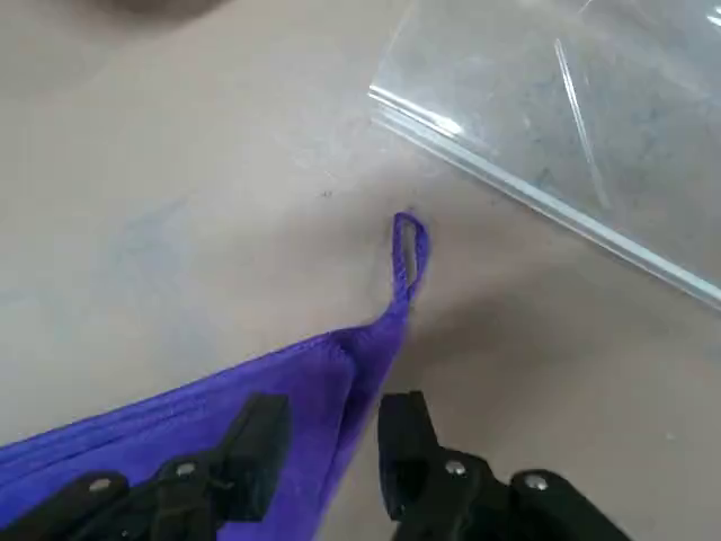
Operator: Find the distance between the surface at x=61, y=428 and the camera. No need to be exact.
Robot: Around 23 cm
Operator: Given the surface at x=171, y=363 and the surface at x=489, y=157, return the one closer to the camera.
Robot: The surface at x=489, y=157
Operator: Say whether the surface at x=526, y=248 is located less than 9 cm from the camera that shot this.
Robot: No
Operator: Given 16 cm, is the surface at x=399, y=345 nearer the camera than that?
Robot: No
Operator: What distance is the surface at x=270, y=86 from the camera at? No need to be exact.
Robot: Around 19 cm
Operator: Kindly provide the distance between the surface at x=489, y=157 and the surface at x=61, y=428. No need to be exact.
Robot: Around 26 cm
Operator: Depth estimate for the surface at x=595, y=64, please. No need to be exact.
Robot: Around 17 cm
